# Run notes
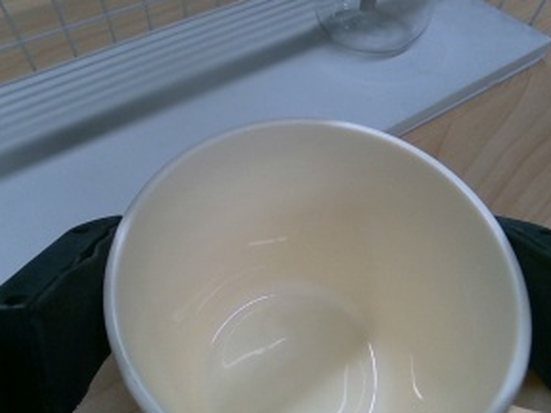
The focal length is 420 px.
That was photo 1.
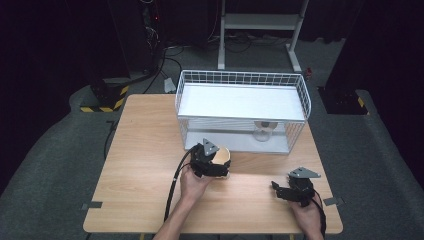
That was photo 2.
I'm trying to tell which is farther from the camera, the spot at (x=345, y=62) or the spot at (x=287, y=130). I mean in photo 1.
spot at (x=345, y=62)
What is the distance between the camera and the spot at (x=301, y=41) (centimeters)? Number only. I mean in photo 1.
26.7
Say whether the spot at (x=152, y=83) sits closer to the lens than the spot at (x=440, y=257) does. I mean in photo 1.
No.
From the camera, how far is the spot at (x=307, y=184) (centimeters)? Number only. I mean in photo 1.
11.1
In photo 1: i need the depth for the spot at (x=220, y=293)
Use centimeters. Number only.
12.1
